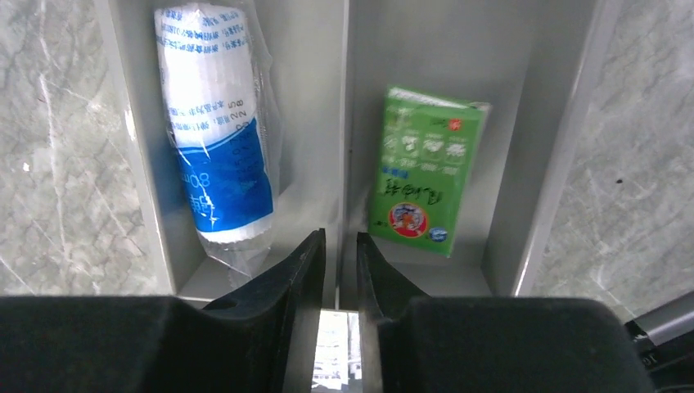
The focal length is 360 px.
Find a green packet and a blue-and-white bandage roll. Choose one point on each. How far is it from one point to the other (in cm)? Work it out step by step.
Green packet: at (432, 124), depth: about 11.8 cm
Blue-and-white bandage roll: at (203, 40), depth: about 10.1 cm
Offset in the image plane: about 7.2 cm
Depth offset = 11.8 - 10.1 = 1.7 cm
Total distance = sqrt(offset in the image plane^2 + depth offset^2) = sqrt(7.2^2 + 1.7^2) = 7.4 cm
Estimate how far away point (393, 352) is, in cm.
4.0
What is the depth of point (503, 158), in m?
0.15
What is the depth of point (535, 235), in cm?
12.7
